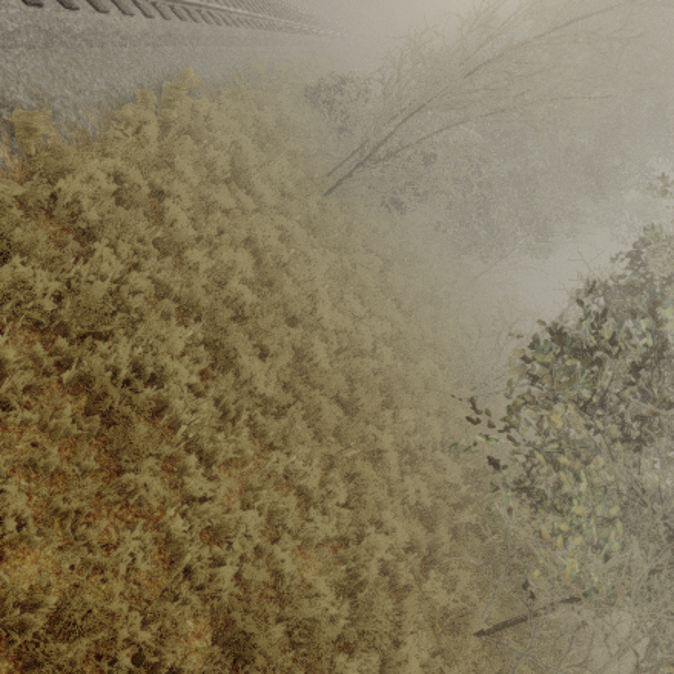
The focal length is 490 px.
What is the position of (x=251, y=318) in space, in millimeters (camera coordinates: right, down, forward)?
(-1366, -289, 7669)

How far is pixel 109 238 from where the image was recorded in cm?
618

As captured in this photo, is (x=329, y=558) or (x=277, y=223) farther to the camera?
(x=277, y=223)

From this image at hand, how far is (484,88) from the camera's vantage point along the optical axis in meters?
12.2

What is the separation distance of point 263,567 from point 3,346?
3529 millimetres

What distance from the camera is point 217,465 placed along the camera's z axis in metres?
5.50

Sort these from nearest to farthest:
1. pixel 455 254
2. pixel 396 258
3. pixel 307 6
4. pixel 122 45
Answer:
pixel 122 45
pixel 396 258
pixel 455 254
pixel 307 6

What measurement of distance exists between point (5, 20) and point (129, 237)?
3.19 metres

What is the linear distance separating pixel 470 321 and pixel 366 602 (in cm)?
1598

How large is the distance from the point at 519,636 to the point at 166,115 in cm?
1134

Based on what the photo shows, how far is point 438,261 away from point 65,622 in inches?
802

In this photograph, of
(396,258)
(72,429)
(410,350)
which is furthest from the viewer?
(396,258)

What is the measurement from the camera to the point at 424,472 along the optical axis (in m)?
9.26

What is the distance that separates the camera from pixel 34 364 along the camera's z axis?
4701mm

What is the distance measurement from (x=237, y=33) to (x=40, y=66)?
11194mm

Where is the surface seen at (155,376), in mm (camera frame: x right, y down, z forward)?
(-2129, 467, 5662)

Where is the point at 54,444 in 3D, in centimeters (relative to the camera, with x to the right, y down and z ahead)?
(-260, 99, 440)

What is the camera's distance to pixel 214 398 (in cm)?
636

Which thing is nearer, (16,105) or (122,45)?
(16,105)

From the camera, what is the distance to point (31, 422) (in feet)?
14.0

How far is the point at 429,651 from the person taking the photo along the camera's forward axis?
6627 millimetres

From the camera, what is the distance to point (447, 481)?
32.3 ft
